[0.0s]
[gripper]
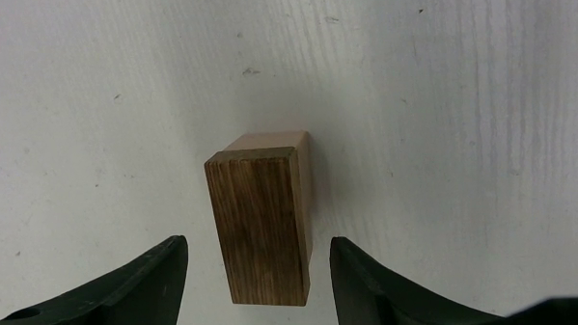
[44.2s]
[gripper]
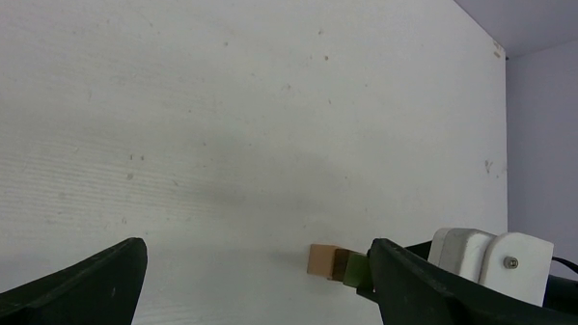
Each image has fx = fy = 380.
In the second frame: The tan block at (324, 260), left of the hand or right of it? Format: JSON {"result": "right"}
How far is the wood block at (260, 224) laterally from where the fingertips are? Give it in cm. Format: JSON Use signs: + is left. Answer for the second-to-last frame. {"left_cm": -0.3}
